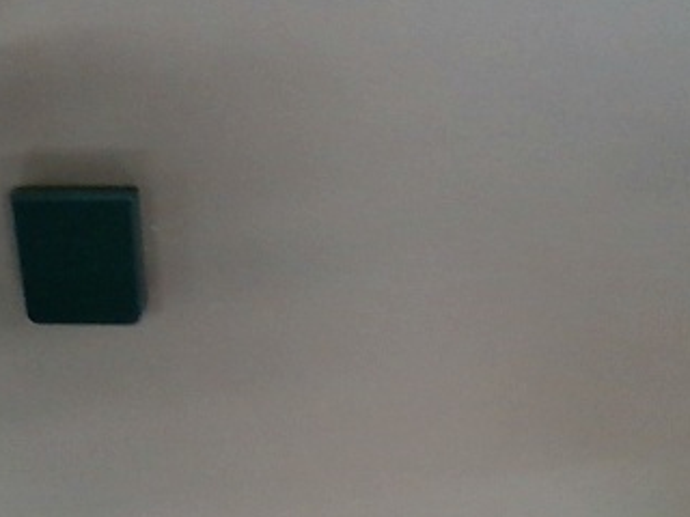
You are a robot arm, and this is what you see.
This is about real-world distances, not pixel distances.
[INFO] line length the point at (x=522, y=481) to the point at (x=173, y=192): 29.2 cm
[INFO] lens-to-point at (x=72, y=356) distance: 51.7 cm
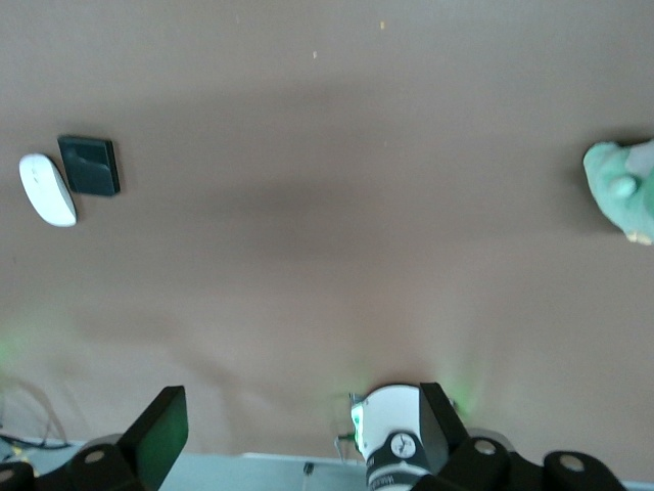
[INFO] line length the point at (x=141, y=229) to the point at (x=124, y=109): 18.3 cm
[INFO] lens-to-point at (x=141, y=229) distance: 62.2 cm
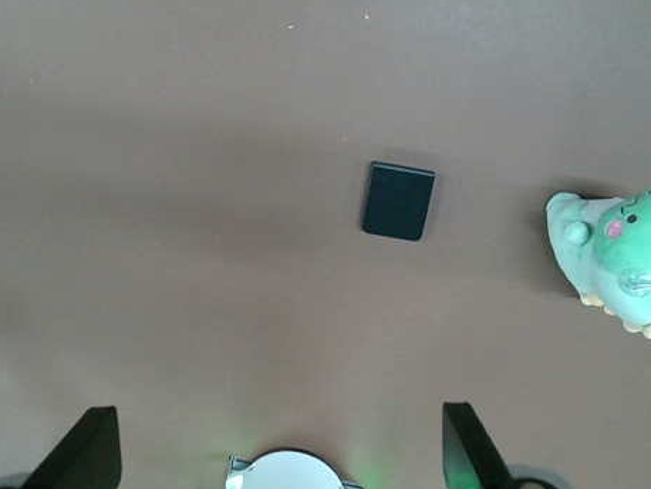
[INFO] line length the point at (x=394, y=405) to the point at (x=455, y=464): 61.4 cm
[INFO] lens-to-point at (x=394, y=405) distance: 73.2 cm
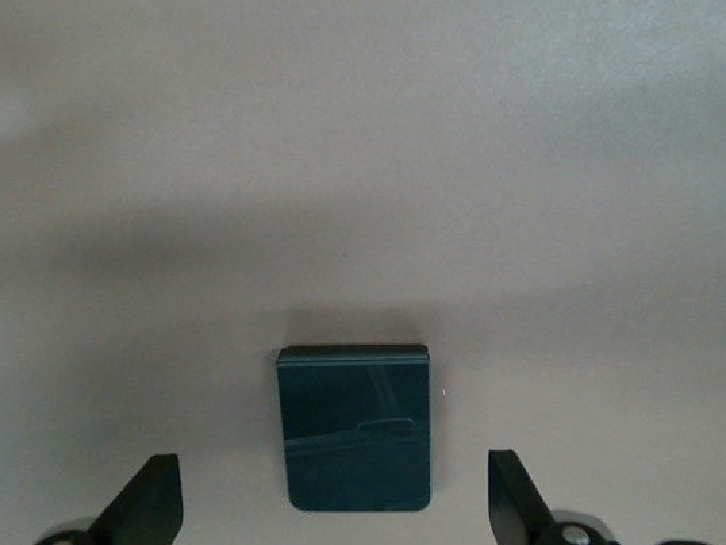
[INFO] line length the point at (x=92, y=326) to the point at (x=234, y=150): 11.5 cm
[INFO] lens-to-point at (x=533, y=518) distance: 11.4 cm
